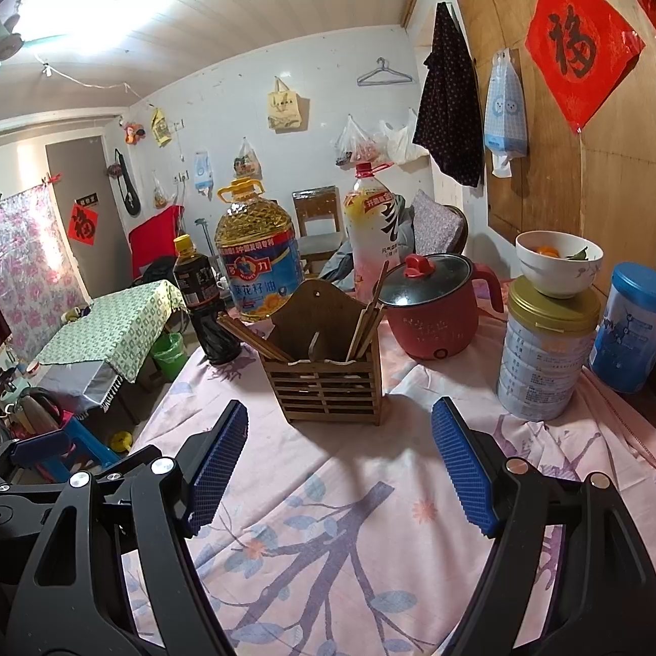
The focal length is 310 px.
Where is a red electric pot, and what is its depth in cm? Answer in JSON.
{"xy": [433, 308], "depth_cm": 43.6}
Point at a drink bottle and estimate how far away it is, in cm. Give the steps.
Position in the image: (373, 227)
Endpoints: (349, 234), (397, 227)
Apparent span = sqrt((397 - 349)^2 + (234 - 227)^2) = 49 px
Actual span: about 9.4 cm
Depth = focal length * actual span / apparent span = 310 * 9.4 / 49 = 59.5 cm
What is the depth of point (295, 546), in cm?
27.9
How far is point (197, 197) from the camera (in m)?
2.480
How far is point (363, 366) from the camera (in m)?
0.366
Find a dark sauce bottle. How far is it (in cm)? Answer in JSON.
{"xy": [204, 303], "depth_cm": 54.8}
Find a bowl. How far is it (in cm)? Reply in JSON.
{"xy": [559, 263], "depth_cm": 26.2}
